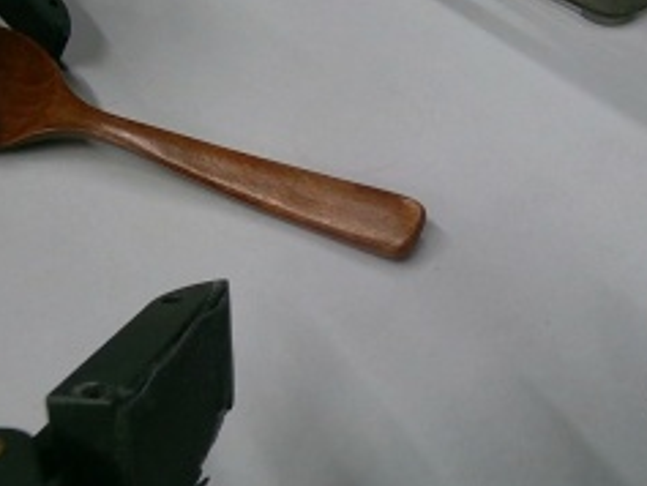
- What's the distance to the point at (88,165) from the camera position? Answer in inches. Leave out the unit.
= 7.3
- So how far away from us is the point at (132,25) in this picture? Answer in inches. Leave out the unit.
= 9.2
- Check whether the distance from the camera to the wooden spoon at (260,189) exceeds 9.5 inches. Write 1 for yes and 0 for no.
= 0
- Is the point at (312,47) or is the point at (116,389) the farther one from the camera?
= point at (312,47)
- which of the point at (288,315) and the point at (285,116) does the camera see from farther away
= point at (285,116)
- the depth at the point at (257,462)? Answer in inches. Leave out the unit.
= 4.7
